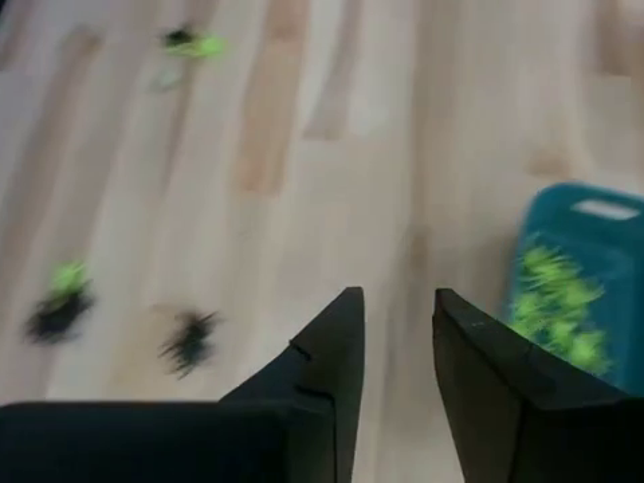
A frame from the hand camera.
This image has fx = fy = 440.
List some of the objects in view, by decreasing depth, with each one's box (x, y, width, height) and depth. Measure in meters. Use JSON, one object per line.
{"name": "black spiky toy", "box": [162, 24, 35, 24], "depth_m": 0.369}
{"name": "green spiky toy", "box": [25, 262, 68, 81], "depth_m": 0.299}
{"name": "black spiky toy", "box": [161, 311, 58, 67], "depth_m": 0.289}
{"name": "green spiky toy", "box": [510, 244, 102, 132], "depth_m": 0.284}

